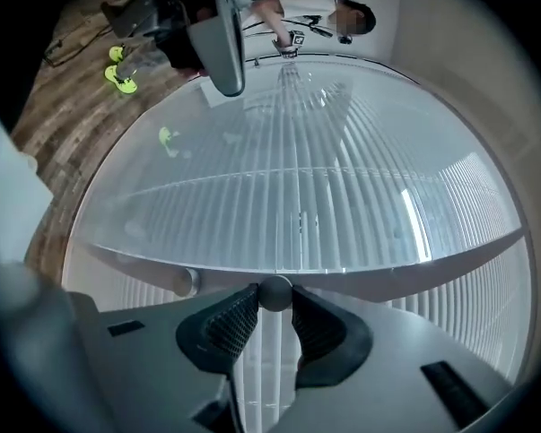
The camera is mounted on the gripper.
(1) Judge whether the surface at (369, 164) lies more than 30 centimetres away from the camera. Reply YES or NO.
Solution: NO
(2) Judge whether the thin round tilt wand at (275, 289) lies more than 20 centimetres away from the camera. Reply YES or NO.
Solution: NO
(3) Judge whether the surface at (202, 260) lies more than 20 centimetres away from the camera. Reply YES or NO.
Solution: NO
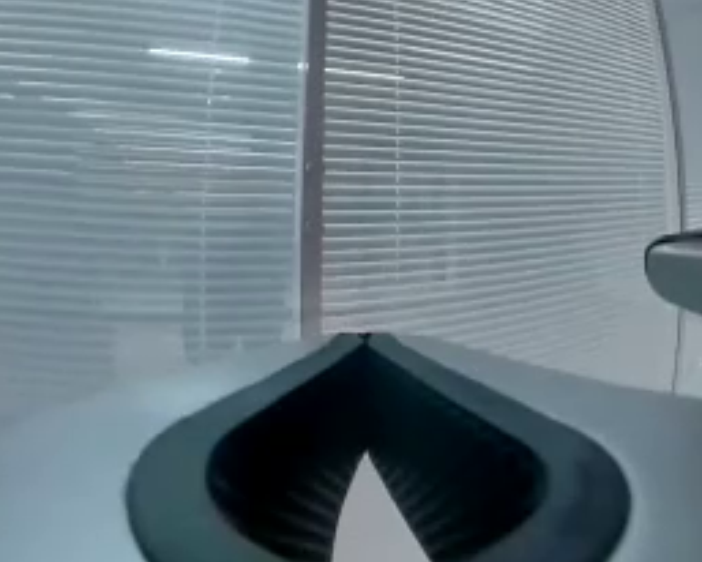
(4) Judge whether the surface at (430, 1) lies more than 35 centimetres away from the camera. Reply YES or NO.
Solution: YES
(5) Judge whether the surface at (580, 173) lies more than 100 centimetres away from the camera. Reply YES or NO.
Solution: NO
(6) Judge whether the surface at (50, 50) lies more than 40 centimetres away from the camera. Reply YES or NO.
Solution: YES
